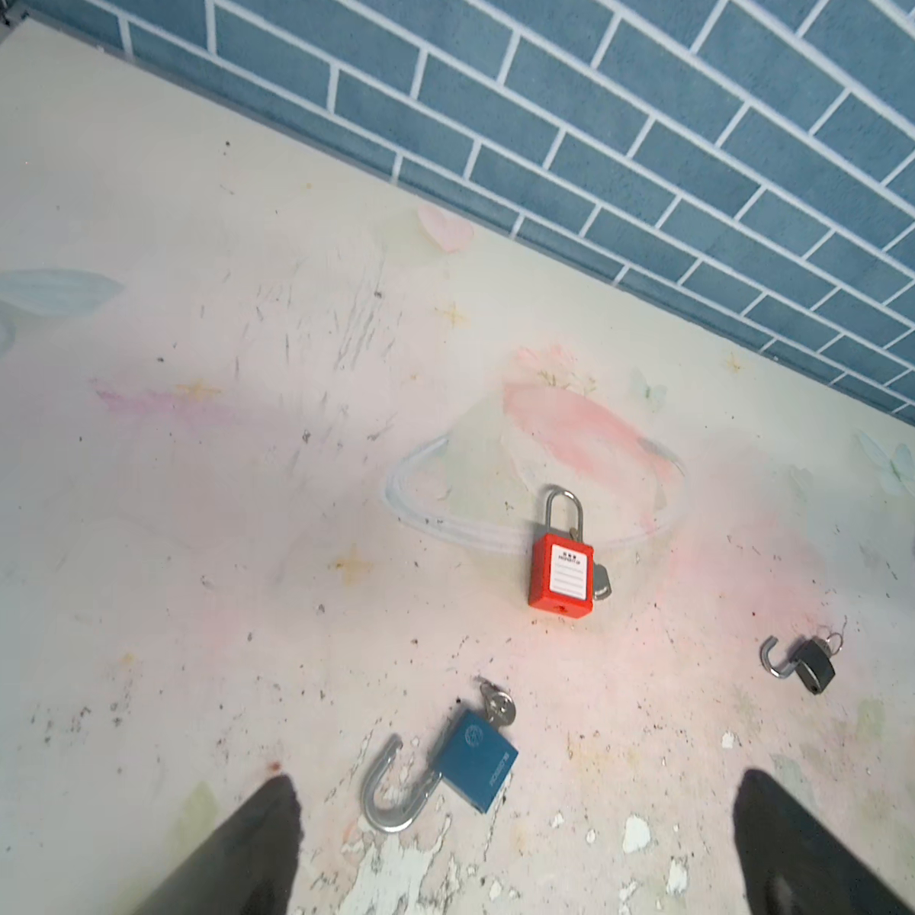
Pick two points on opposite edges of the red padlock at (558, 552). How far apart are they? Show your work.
Physical span ~ 4.2 cm
Edge pixels: (534, 550), (592, 555)
Span in the image = sqrt((592 - 534)**2 + (555 - 550)**2) = 58 px
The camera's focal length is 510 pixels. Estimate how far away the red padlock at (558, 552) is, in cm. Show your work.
Depth = focal length * physical span / span in the image = 510 * 4.2 / 58 = 36.9 cm
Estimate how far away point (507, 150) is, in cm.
46.5
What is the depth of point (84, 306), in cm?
30.5
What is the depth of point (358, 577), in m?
0.307
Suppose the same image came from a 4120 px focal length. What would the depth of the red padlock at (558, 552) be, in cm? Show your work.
Depth = focal length * physical span / span in the image = 4120 * 4.2 / 58 = 298.3 cm
